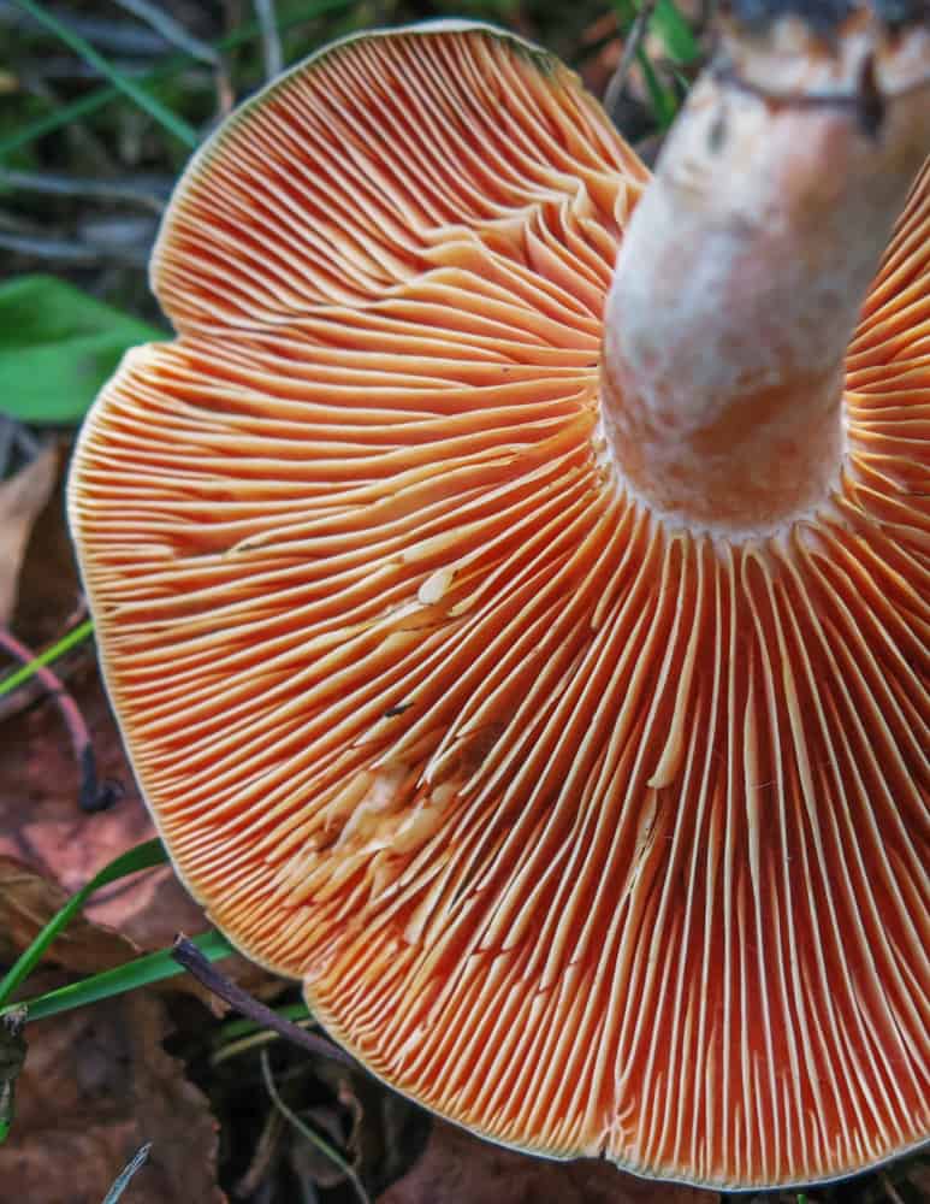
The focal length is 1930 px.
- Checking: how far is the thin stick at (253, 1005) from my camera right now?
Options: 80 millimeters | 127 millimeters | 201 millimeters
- 201 millimeters
